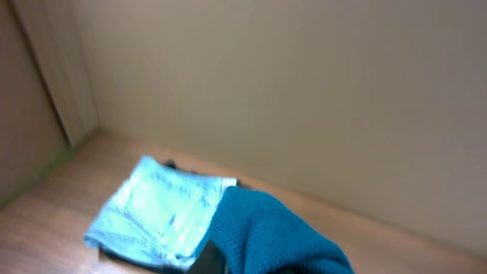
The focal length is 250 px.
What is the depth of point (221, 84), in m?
0.563
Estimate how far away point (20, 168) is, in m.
0.593
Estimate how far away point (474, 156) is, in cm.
49.9
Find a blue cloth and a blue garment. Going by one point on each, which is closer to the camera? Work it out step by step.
Blue cloth: pixel (266, 240), depth ≈ 7.0 cm
Blue garment: pixel (151, 224), depth ≈ 51.2 cm
Compare the depths: 7.0 < 51.2
Closer to the camera: blue cloth
